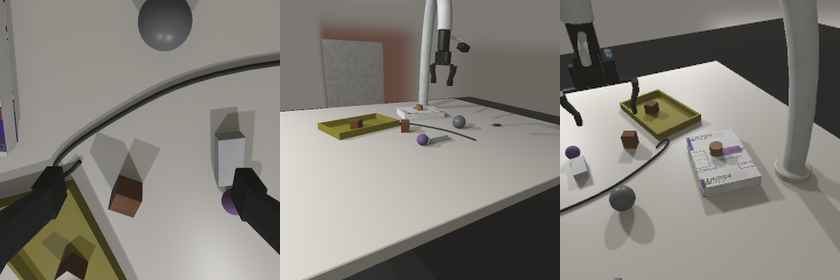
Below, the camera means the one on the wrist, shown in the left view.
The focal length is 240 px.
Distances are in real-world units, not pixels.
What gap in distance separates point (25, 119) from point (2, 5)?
137 millimetres

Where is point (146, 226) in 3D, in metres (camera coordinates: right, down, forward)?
(0.012, 0.148, 0.414)

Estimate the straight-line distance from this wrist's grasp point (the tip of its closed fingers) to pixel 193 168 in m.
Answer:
0.22

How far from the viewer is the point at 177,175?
368 mm

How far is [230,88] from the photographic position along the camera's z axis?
0.31 m

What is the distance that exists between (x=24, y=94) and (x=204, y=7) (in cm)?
24.5

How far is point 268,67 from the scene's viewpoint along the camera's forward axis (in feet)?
0.97

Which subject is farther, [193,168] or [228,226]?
[228,226]

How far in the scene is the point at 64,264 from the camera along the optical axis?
1.403ft

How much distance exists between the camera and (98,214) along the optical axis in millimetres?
405

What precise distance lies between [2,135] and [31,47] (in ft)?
0.38

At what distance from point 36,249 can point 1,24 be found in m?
0.36

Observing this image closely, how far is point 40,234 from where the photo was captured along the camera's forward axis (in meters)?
0.42

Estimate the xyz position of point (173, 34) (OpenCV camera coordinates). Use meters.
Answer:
(0.033, -0.102, 0.235)

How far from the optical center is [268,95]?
31.2 centimetres

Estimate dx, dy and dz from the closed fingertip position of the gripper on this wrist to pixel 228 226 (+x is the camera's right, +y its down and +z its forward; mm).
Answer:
(146, 119, 258)

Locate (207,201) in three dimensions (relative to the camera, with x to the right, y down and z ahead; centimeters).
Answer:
(10.9, 10.0, 38.8)

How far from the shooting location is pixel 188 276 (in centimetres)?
46.5

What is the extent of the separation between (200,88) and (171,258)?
0.32m

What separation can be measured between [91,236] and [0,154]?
18.4 cm

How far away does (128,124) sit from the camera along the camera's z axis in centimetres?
33.4
